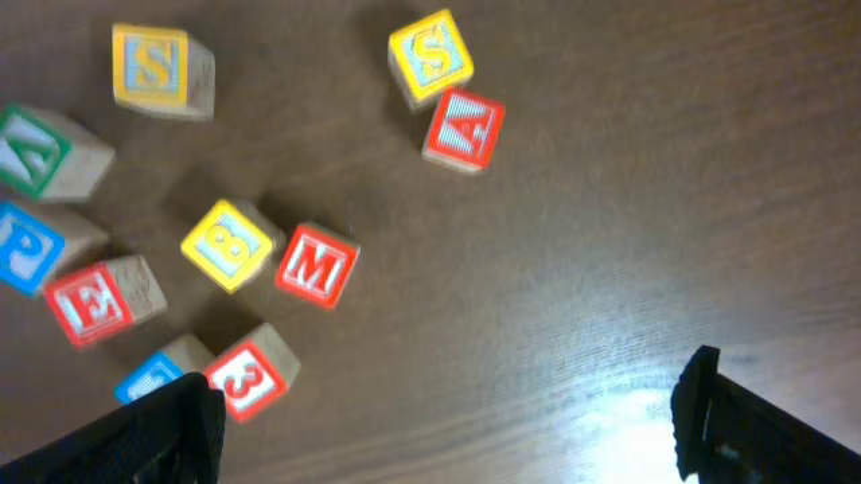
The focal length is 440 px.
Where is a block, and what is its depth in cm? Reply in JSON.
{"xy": [466, 128], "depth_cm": 20.0}
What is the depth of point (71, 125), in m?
0.20
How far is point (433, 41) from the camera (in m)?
0.20
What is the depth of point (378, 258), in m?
0.23
